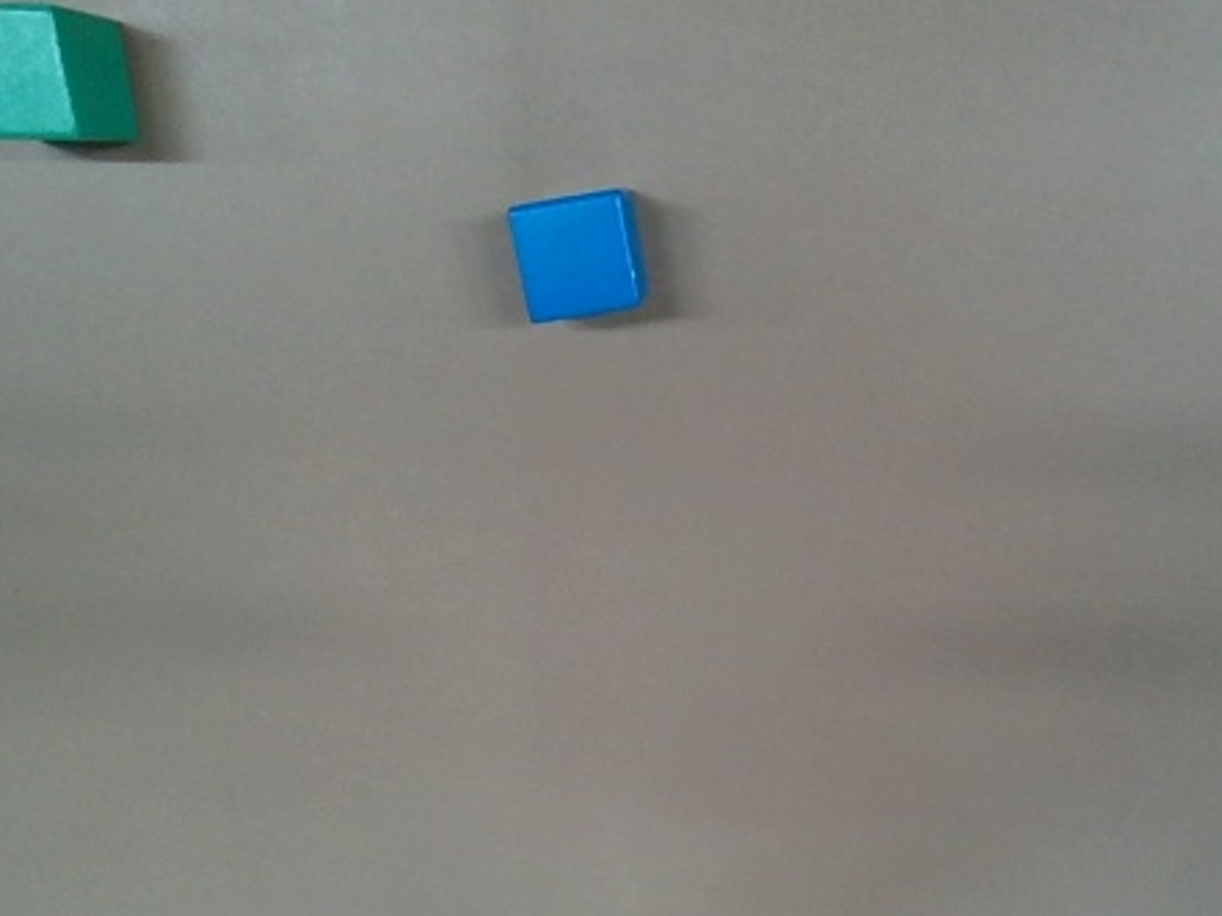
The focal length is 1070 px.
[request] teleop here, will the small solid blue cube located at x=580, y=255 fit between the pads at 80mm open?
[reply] Yes
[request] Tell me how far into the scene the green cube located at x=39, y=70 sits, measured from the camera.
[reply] 433mm
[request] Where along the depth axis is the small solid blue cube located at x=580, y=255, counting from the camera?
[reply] 459mm
